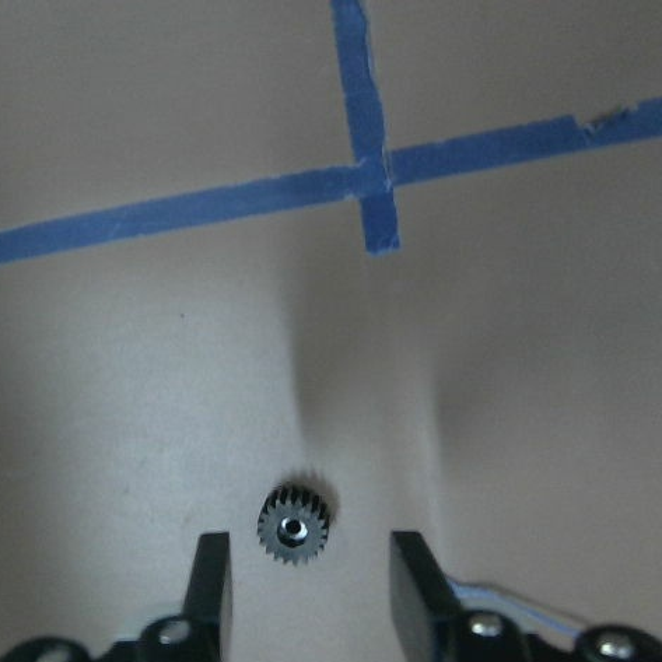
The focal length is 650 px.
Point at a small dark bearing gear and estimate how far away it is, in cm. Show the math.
Position in the image: (294, 518)
Edge pixels: (281, 559), (307, 489)
Size in pixels = √((307 − 281)² + (559 − 489)²) = 75 px
Real size ≈ 2.3 cm
Depth = focal length × real size ÷ size in pixels = 650 × 2.3 ÷ 75 = 19.9 cm
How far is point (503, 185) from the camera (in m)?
0.18
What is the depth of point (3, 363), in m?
0.21
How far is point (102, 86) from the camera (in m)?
0.19
